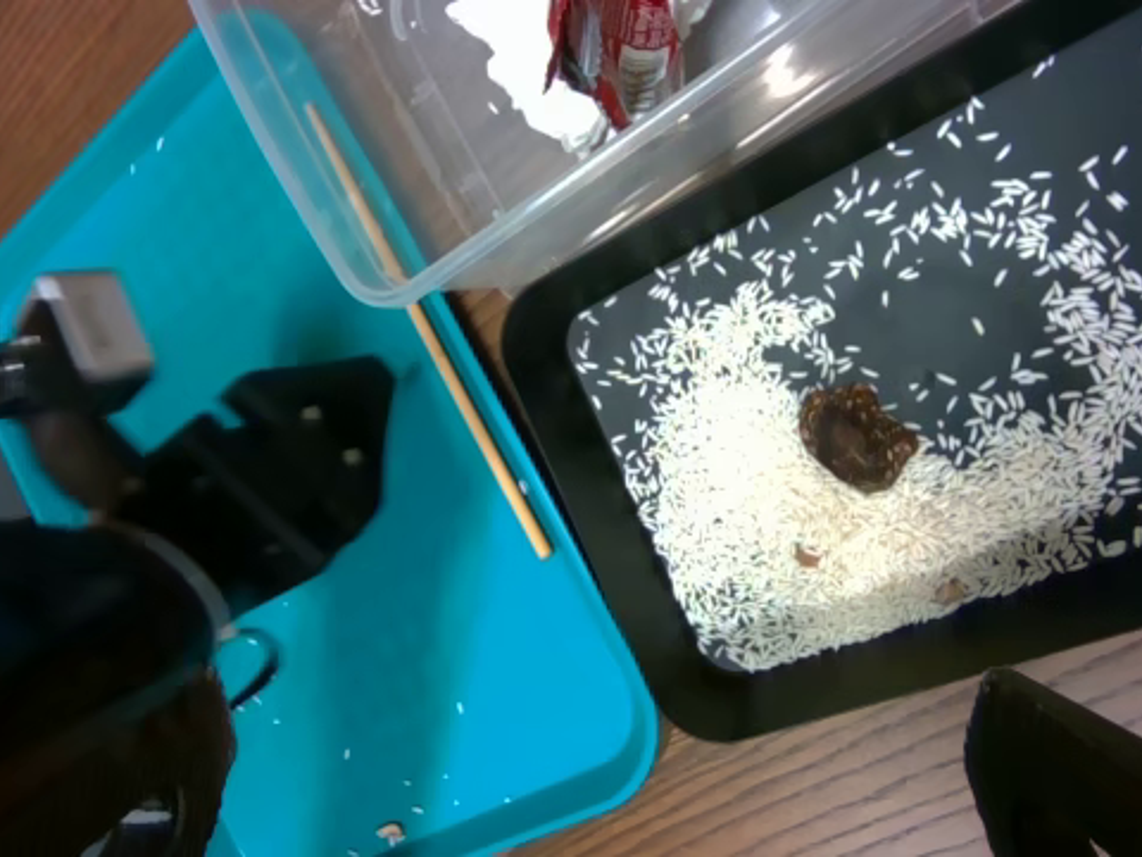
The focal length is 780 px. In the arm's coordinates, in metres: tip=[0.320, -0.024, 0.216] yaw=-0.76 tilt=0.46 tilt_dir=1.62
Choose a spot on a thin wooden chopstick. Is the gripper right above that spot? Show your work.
Thin wooden chopstick: at (467, 415)
Spot straight below the gripper: (790, 453)
Gap right in the picture ~ -0.141 m
Gap up in the picture ~ 0.009 m
Picture right, in the arm's axes = (cos(yaw), sin(yaw)) = (cos(-0.76), sin(-0.76)) = (0.725, -0.689)
Picture up, in the arm's axes = (-sin(yaw), cos(yaw)) = (0.689, 0.725)
Move = gap right * picture right + gap up * picture up = -0.141 * (0.725, -0.689) + 0.009 * (0.689, 0.725) = (-0.096, 0.104) m
Goal = tip + move = (0.320, -0.024) + (-0.096, 0.104) = (0.224, 0.080) m
Length of the move = sqrt((-0.096)**2 + 0.104**2) = 0.142 m
Lined up (within 0.02 m)? 0.142 >= 0.02, so no
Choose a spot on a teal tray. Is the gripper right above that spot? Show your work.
Teal tray: at (450, 717)
Spot straight below the gripper: (790, 453)
Gap right in the picture ~ -0.156 m
Gap up in the picture ~ -0.138 m
Picture right, in the arm's axes = (cos(yaw), sin(yaw)) = (cos(-0.76), sin(-0.76)) = (0.725, -0.689)
Picture up, in the arm's axes = (-sin(yaw), cos(yaw)) = (0.689, 0.725)
Move = gap right * picture right + gap up * picture up = -0.156 * (0.725, -0.689) + (-0.138) * (0.689, 0.725) = (-0.208, 0.007) m
Goal = tip + move = (0.320, -0.024) + (-0.208, 0.007) = (0.112, -0.017) m
Length of the move = sqrt((-0.208)**2 + 0.007**2) = 0.208 m
Lined up (within 0.02 m)? 0.208 >= 0.02, so no
